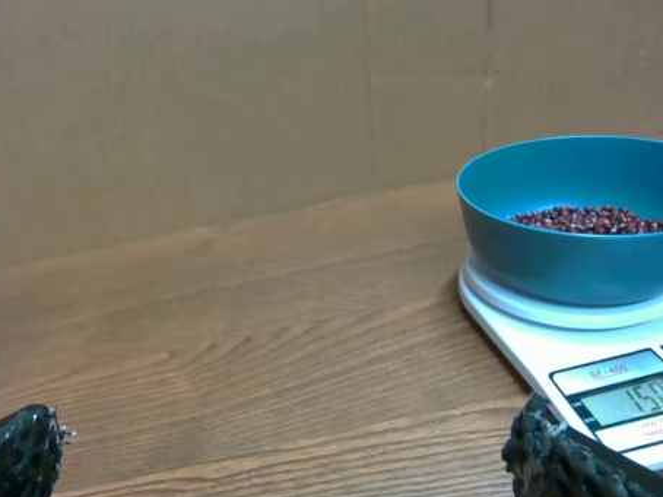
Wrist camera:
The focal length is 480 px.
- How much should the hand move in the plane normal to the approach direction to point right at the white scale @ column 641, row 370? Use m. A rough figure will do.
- 0.21 metres right, 0.10 metres down.
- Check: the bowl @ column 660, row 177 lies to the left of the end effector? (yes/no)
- No.
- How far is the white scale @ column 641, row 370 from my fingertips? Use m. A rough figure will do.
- 0.28 metres.
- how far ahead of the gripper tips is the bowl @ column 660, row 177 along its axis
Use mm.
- 269 millimetres.
